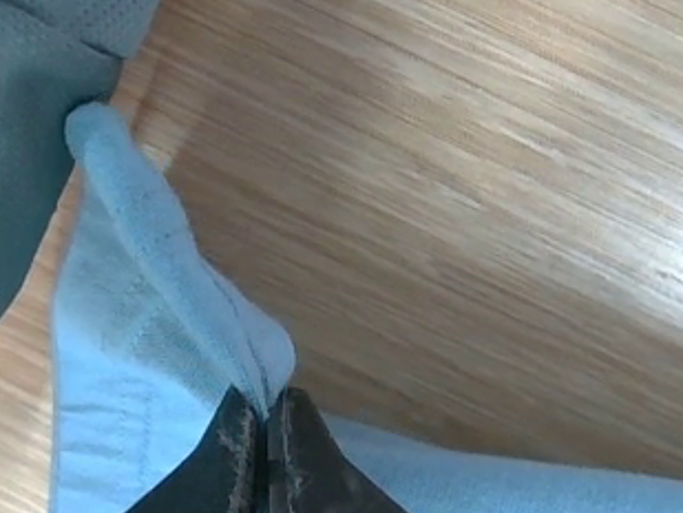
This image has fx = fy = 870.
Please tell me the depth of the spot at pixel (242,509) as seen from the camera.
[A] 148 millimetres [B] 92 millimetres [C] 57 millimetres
[B]
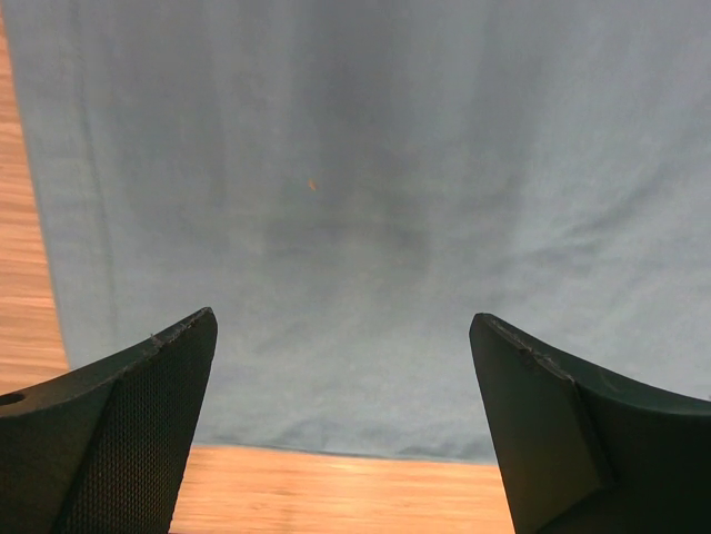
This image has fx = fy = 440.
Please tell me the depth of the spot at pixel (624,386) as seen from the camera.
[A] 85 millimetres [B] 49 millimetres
[A]
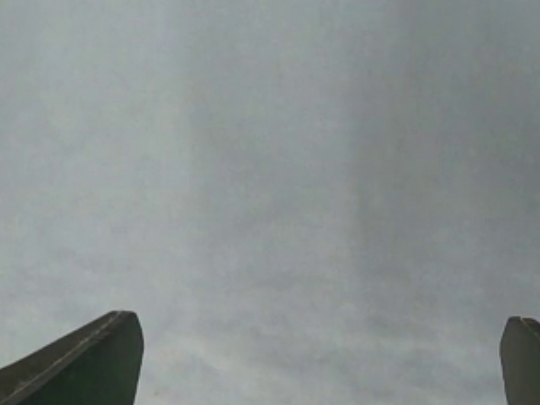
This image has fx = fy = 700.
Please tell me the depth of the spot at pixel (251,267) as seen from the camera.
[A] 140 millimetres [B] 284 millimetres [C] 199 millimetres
[B]
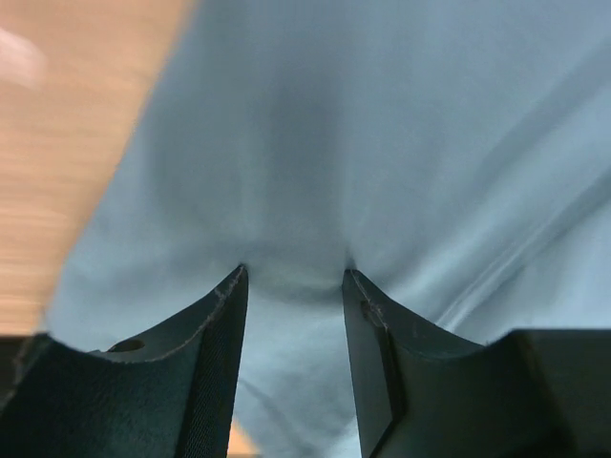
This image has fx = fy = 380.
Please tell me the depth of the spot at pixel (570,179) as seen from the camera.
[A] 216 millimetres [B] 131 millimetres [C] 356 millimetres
[B]
